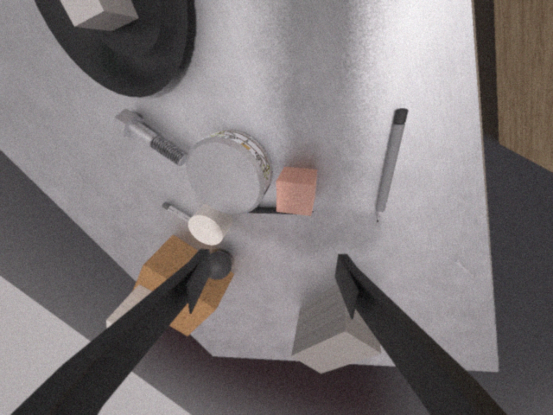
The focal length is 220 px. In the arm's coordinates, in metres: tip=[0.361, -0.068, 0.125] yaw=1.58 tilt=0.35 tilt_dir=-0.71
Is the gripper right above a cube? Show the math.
Cube: at (296, 190)
Spot straight below the gripper: (296, 197)
Gap right in the picture ≈ 0.004 m
Gap up in the picture ≈ 0.028 m
Picture right, in the arm's axes = (cos(yaw), sin(yaw)) = (cos(1.58), sin(1.58)) = (-0.009, 1.000)
Picture up, in the arm's axes = (-sin(yaw), cos(yaw)) = (-1.000, -0.009)
Move = gap right * picture right + gap up * picture up = 0.004 * (-0.009, 1.000) + 0.028 * (-1.000, -0.009) = (-0.028, 0.004) m
Goal = tip + move = (0.361, -0.068) + (-0.028, 0.004) = (0.333, -0.064) m
Length of the move = sqrt((-0.028)^2 + 0.004^2) = 0.028 m
Lined up (within 0.02 m)? 0.028 >= 0.02, so no
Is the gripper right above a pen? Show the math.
Pen: at (267, 211)
Spot straight below the gripper: (296, 197)
Gap right in the picture ≈ -0.032 m
Gap up in the picture ≈ -0.020 m
Picture right, in the arm's axes = (cos(yaw), sin(yaw)) = (cos(1.58), sin(1.58)) = (-0.009, 1.000)
Picture up, in the arm's axes = (-sin(yaw), cos(yaw)) = (-1.000, -0.009)
Move = gap right * picture right + gap up * picture up = -0.032 * (-0.009, 1.000) + (-0.020) * (-1.000, -0.009) = (0.020, -0.032) m
Goal = tip + move = (0.361, -0.068) + (0.020, -0.032) = (0.381, -0.100) m
Length of the move = sqrt(0.020^2 + (-0.032)^2) = 0.038 m
Lined up (within 0.02 m)? 0.038 >= 0.02, so no
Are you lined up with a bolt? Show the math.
Bolt: at (134, 127)
Spot straight below the gripper: (296, 197)
Gap right in the picture ≈ -0.173 m
Gap up in the picture ≈ 0.065 m
Picture right, in the arm's axes = (cos(yaw), sin(yaw)) = (cos(1.58), sin(1.58)) = (-0.009, 1.000)
Picture up, in the arm's axes = (-sin(yaw), cos(yaw)) = (-1.000, -0.009)
Move = gap right * picture right + gap up * picture up = -0.173 * (-0.009, 1.000) + 0.065 * (-1.000, -0.009) = (-0.063, -0.174) m
Goal = tip + move = (0.361, -0.068) + (-0.063, -0.174) = (0.298, -0.242) m
Length of the move = sqrt((-0.063)^2 + (-0.174)^2) = 0.185 m
Lined up (within 0.02 m)? 0.185 >= 0.02, so no
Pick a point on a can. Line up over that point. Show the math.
Can: at (229, 171)
Spot straight below the gripper: (296, 197)
Gap right in the picture ≈ -0.062 m
Gap up in the picture ≈ 0.039 m
Picture right, in the arm's axes = (cos(yaw), sin(yaw)) = (cos(1.58), sin(1.58)) = (-0.009, 1.000)
Picture up, in the arm's axes = (-sin(yaw), cos(yaw)) = (-1.000, -0.009)
Move = gap right * picture right + gap up * picture up = -0.062 * (-0.009, 1.000) + 0.039 * (-1.000, -0.009) = (-0.038, -0.062) m
Goal = tip + move = (0.361, -0.068) + (-0.038, -0.062) = (0.323, -0.130) m
Length of the move = sqrt((-0.038)^2 + (-0.062)^2) = 0.073 m
Already lined up (within 0.02 m)? 0.073 >= 0.02, so no
